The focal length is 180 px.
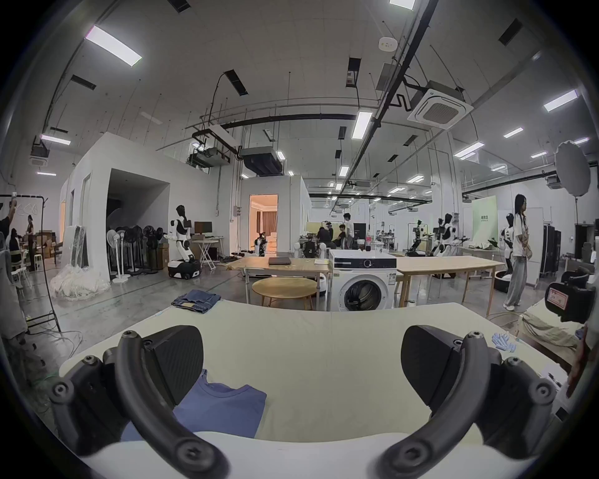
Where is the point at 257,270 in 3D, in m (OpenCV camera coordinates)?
(-0.383, 0.277, 1.553)

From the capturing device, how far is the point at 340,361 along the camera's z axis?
0.572 meters

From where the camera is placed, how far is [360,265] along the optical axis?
4.735 feet

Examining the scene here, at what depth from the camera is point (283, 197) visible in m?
6.417

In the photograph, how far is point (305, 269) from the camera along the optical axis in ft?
5.052

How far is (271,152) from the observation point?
4902 mm

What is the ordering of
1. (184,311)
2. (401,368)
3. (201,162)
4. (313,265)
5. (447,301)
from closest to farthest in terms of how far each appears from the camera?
(401,368)
(184,311)
(313,265)
(447,301)
(201,162)

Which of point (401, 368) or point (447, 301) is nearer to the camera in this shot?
point (401, 368)

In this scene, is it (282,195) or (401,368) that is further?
(282,195)

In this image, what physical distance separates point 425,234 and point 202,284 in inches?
272.30

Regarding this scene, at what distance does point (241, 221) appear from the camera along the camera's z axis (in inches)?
258.39

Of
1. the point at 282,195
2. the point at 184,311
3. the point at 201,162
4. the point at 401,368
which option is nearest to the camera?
the point at 401,368

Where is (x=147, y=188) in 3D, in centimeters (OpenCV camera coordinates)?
(-448.9, -153.4, 383.5)

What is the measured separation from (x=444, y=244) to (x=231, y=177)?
683.9 centimetres

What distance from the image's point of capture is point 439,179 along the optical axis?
5.019 m

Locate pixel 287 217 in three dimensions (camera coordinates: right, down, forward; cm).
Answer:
(-44.0, -84.0, 645.5)

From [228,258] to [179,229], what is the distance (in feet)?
8.614

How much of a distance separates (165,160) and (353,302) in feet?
17.702

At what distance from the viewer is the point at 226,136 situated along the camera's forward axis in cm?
368.3

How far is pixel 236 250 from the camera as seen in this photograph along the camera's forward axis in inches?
249.90

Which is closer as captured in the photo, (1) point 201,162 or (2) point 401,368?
(2) point 401,368

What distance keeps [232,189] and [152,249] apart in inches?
135.84

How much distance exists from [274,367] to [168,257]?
482.9cm
